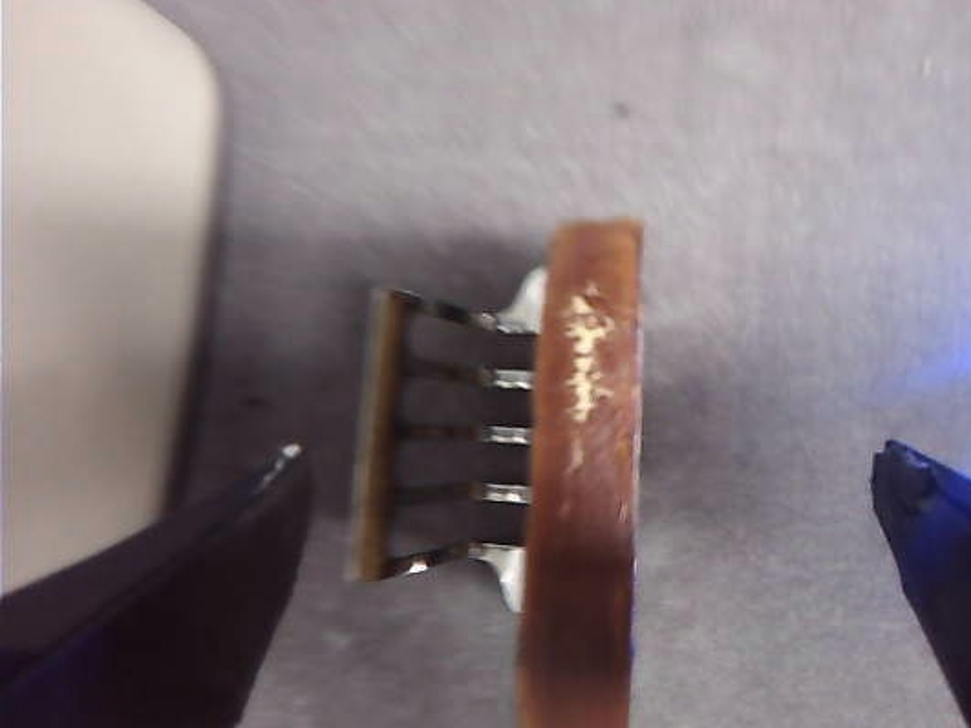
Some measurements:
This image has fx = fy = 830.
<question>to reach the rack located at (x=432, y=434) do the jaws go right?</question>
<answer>no</answer>
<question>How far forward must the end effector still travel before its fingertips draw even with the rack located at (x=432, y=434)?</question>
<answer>140 mm</answer>
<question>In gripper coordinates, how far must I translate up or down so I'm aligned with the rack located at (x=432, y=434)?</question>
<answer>down: 72 mm</answer>
